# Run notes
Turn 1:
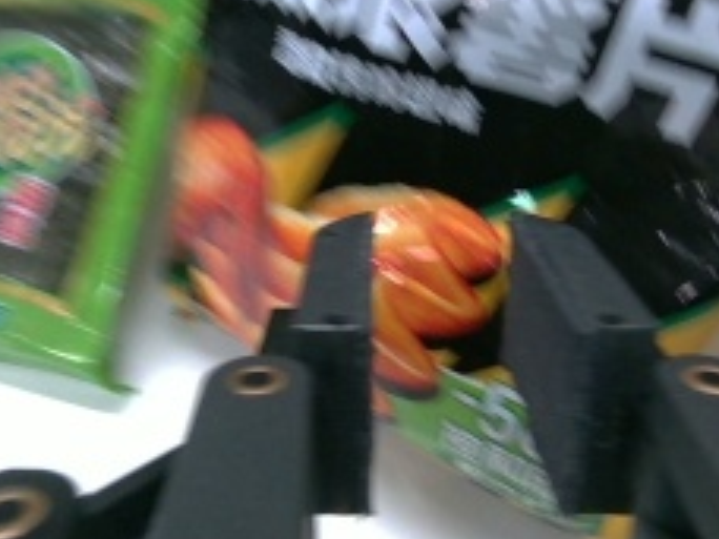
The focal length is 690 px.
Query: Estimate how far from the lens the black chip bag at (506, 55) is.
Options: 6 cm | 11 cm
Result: 11 cm
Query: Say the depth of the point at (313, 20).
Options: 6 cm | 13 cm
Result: 13 cm
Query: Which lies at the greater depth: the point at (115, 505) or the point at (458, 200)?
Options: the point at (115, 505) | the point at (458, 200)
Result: the point at (458, 200)
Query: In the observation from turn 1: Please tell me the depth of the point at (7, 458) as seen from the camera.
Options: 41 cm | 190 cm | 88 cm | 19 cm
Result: 19 cm
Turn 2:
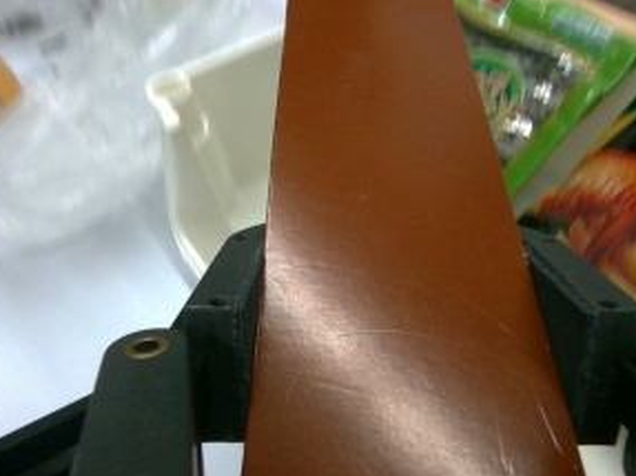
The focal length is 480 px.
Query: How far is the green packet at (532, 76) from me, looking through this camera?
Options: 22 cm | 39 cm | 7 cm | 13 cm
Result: 22 cm
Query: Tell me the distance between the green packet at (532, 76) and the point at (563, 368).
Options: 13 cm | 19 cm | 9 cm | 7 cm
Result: 19 cm
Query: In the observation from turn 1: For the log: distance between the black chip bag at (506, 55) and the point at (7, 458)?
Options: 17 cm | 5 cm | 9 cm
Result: 17 cm
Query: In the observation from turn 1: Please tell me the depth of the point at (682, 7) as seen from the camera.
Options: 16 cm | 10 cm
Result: 10 cm
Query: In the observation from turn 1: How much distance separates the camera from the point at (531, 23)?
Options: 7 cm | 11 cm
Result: 11 cm
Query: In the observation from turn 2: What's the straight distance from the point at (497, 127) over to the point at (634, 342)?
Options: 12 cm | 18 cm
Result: 18 cm
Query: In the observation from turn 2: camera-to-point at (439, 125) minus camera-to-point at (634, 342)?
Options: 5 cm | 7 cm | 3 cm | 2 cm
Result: 5 cm
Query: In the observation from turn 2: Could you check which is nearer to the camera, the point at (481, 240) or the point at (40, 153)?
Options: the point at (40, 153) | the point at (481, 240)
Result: the point at (481, 240)
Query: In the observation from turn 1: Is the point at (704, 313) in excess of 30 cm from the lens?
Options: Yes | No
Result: No
